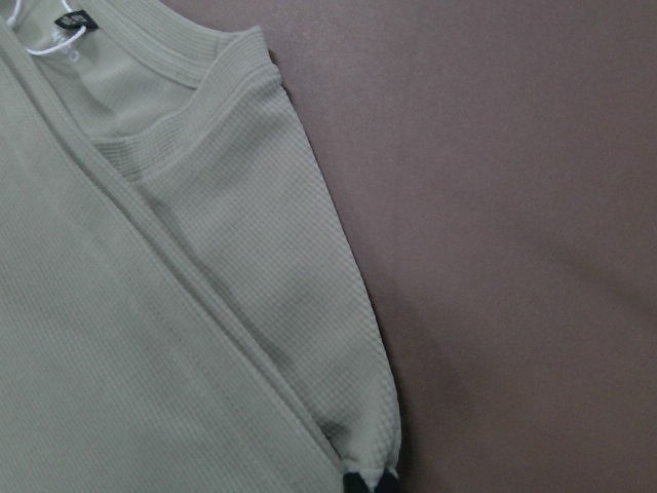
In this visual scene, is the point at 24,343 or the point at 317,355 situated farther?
the point at 24,343

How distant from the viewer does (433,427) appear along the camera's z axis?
0.155 meters

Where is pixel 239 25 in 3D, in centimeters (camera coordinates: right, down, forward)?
(-3.8, -9.2, 19.8)

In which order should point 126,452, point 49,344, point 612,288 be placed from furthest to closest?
point 49,344 → point 126,452 → point 612,288

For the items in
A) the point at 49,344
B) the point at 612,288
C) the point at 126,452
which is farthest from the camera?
the point at 49,344

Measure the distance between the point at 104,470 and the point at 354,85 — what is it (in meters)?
0.173

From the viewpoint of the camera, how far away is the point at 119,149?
0.665 feet

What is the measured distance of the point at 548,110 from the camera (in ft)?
0.526

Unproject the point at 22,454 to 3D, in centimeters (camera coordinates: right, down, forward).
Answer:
(-12.3, 8.4, 18.9)

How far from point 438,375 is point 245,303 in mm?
74

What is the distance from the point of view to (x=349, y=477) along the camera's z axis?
15.1 centimetres

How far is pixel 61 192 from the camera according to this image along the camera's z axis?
0.678 feet

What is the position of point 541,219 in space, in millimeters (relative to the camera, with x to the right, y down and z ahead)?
(69, -8, 156)

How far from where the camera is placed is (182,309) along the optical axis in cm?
18.3

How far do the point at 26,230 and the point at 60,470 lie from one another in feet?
0.333

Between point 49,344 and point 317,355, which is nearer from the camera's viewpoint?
point 317,355

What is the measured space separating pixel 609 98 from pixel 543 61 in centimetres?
2.5

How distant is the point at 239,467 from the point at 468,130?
14.1 centimetres

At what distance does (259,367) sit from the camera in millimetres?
169

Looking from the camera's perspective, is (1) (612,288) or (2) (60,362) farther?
(2) (60,362)

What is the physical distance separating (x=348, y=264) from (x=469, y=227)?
4.4 cm

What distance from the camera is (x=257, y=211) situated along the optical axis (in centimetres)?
18.2

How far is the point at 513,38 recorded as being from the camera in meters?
0.167
